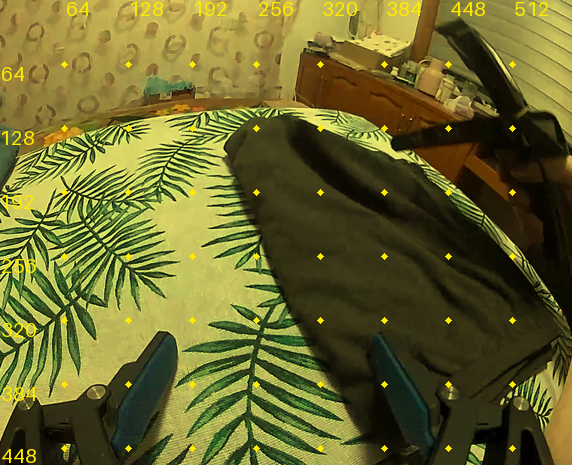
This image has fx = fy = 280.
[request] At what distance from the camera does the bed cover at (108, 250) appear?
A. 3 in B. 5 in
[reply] B
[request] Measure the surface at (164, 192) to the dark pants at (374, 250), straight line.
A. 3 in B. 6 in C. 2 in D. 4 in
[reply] B
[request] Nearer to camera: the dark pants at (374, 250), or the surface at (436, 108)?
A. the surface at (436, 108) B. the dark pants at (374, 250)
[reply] B
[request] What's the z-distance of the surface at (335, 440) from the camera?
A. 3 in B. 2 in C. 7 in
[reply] A
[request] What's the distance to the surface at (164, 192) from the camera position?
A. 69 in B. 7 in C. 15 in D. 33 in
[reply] B
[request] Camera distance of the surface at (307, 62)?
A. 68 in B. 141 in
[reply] A
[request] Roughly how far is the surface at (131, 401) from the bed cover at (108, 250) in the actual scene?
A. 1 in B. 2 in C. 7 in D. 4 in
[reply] D
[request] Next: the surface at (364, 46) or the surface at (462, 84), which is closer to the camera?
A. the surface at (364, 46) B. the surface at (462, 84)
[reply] B
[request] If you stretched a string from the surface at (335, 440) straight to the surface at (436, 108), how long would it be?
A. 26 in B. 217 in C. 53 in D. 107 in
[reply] C
